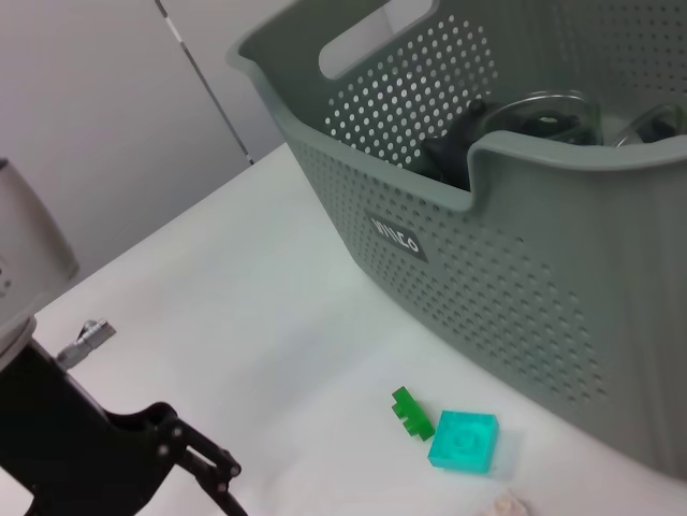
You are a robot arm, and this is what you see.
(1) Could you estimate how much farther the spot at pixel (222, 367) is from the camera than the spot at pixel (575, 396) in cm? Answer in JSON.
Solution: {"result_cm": 19.7}
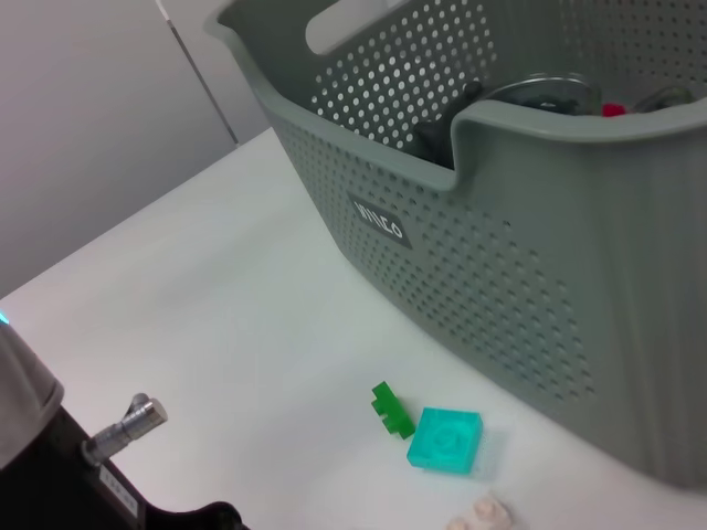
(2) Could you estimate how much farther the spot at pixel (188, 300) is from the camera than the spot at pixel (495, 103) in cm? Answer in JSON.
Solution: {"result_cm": 35.2}
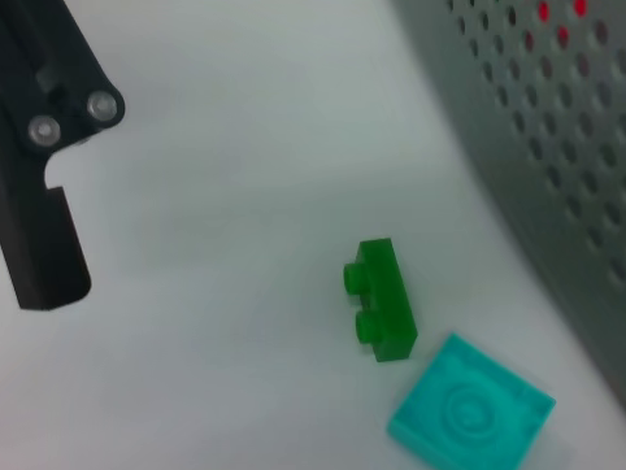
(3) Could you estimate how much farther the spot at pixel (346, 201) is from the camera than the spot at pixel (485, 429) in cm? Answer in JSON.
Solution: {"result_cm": 4.7}
